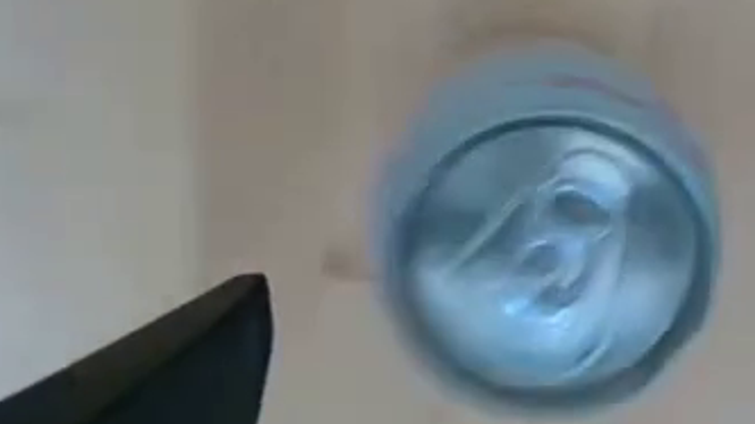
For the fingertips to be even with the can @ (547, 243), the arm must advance 1.8 centimetres.
